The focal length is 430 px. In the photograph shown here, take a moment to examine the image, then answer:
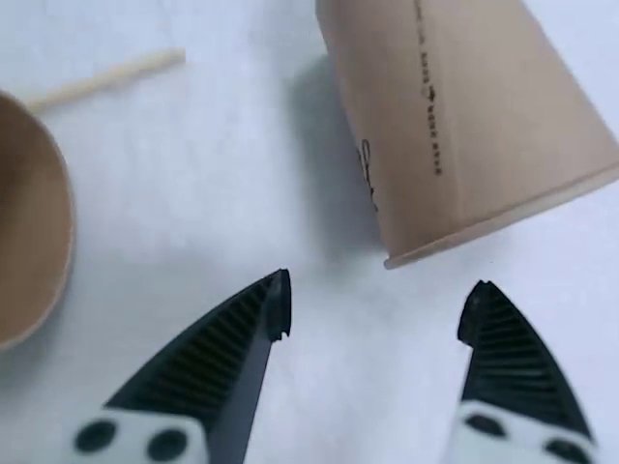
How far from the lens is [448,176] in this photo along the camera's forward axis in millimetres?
106

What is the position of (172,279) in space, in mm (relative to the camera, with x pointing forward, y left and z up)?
(170, 56, -18)

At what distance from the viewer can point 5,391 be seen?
0.537 ft

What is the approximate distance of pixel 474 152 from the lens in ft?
0.339

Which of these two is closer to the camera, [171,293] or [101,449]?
[101,449]

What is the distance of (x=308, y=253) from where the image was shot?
173 mm

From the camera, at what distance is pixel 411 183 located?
114mm

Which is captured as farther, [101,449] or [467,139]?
[467,139]

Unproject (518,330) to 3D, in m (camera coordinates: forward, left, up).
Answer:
(0.105, -0.048, -0.024)

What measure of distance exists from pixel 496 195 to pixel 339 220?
0.265ft

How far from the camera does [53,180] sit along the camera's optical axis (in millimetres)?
160

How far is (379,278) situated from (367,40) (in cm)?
9.1

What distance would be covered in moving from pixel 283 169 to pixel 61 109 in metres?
0.088

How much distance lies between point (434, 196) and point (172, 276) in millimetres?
108

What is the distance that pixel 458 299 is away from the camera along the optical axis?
17.7 cm

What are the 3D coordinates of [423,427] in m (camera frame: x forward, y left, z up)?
(0.173, -0.041, -0.077)

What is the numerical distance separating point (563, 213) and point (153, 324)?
17.0 cm

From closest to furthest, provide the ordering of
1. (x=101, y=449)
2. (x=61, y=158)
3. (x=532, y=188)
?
(x=101, y=449)
(x=532, y=188)
(x=61, y=158)

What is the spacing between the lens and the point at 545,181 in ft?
0.323

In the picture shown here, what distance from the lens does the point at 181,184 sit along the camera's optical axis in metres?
0.171

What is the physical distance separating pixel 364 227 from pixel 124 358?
105 millimetres

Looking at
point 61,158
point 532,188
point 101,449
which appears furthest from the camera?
point 61,158

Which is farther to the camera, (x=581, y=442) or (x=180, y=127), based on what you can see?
(x=180, y=127)
